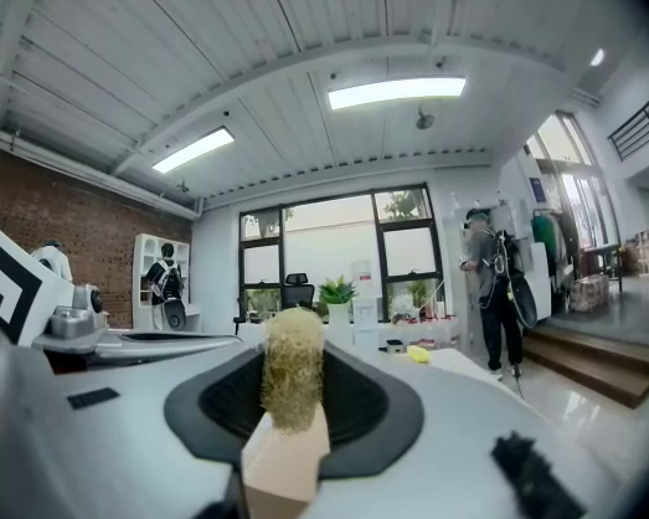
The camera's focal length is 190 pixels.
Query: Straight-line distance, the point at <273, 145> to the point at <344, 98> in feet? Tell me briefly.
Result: It comes to 4.3 ft.
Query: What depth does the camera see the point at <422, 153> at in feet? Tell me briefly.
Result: The point at <422, 153> sits about 8.6 ft away.
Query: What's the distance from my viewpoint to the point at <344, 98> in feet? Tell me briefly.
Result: About 4.1 ft from the camera.
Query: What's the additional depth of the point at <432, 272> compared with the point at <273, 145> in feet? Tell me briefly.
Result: Roughly 2.0 ft.
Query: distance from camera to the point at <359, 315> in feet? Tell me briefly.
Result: Estimated at 7.8 ft.
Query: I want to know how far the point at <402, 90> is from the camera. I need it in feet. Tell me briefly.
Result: Estimated at 3.8 ft.
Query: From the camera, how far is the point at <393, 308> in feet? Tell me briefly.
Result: 9.0 ft, roughly.
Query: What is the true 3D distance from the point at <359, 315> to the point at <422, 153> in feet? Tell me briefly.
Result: It's about 8.7 ft.
